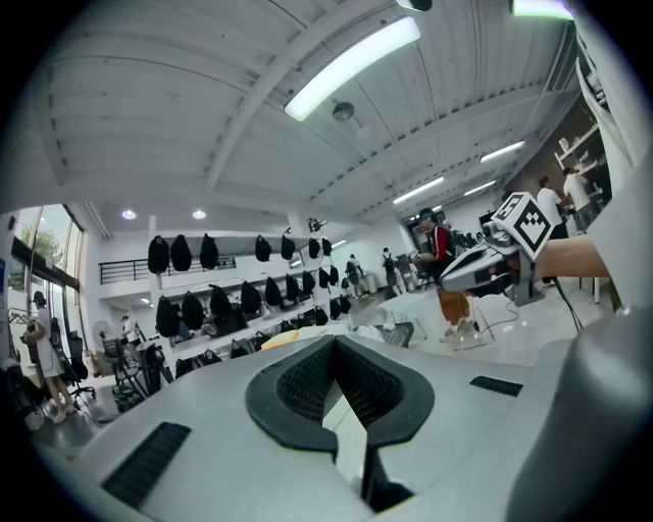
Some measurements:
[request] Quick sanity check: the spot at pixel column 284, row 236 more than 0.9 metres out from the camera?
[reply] Yes.
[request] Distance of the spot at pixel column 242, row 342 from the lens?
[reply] 1.05 metres.
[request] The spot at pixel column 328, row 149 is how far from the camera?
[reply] 1.86 metres.
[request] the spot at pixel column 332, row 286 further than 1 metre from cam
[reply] Yes.
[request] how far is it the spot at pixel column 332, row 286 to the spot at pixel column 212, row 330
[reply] 1.44 metres.
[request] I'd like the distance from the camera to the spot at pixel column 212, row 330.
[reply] 0.99 metres.
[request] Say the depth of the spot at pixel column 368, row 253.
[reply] 5.28 metres.
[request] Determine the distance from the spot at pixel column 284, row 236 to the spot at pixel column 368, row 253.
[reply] 4.08 metres.
